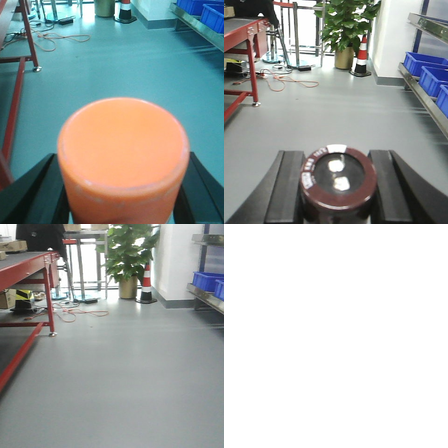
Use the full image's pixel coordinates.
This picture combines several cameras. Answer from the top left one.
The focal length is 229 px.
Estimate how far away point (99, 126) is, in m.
0.093
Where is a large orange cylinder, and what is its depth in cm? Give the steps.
Position in the image: (123, 149)
Endpoints: (58, 160), (188, 160)
Size in pixels = 188 − 58 = 130 px
True size ≈ 4.6 cm
Depth = focal length × true size / size in pixels = 229 × 4.6 / 130 = 8.1 cm
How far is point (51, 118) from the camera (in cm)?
162.0
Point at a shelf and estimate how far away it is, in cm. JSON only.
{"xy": [221, 44], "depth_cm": 193.8}
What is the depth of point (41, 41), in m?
2.559
